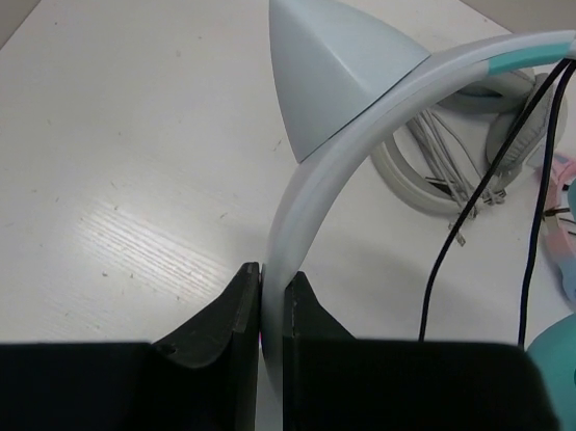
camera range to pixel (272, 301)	13 centimeters.
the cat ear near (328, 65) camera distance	11 centimeters.
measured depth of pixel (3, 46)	44 centimeters.
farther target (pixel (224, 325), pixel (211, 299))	Pixel (211, 299).
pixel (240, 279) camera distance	13 centimeters.
